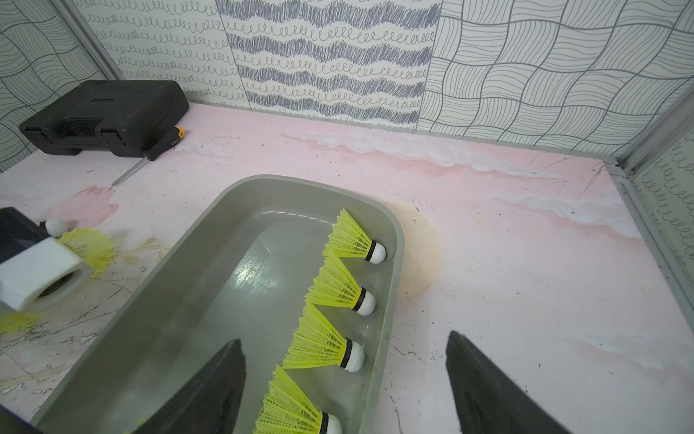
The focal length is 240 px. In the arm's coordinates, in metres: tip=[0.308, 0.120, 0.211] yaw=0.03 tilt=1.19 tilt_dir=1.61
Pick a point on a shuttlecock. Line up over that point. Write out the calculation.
Shuttlecock: pixel (319, 347)
Spot straight below the gripper: (349, 407)
Gap right in the picture ≈ -0.028 m
Gap up in the picture ≈ 0.040 m
Picture right, in the arm's axes = (cos(yaw), sin(yaw)) = (cos(0.03), sin(0.03)) = (1.000, 0.030)
Picture up, in the arm's axes = (-sin(yaw), cos(yaw)) = (-0.030, 1.000)
Move = gap right × picture right + gap up × picture up = -0.028 × (1.000, 0.030) + 0.040 × (-0.030, 1.000) = (-0.029, 0.039) m
Target = tip + move = (0.308, 0.120) + (-0.029, 0.039) = (0.279, 0.159) m
Length of the move = √((-0.029)² + 0.039²) = 0.049 m
Lined up before the move (within 0.02 m)? 0.049 ≥ 0.02, so no
